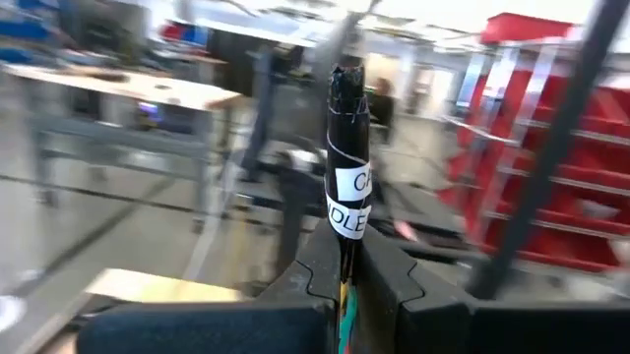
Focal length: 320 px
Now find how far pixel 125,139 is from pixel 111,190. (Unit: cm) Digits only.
85
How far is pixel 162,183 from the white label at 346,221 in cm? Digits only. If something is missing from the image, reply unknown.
340
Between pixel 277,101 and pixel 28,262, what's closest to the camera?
pixel 277,101
